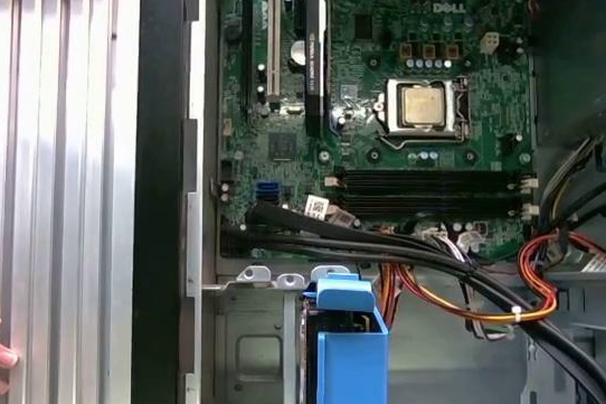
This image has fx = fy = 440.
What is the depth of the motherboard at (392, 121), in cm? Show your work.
Real size ~ 24.1 cm
Endpoints: (221, 121), (530, 121)
Apparent size = 530 - 221 = 309 px
Depth = focal length * real size / apparent size = 440 * 24.1 / 309 = 34.3 cm
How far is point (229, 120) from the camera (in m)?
0.337
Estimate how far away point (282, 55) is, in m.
0.339
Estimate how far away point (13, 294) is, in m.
0.351
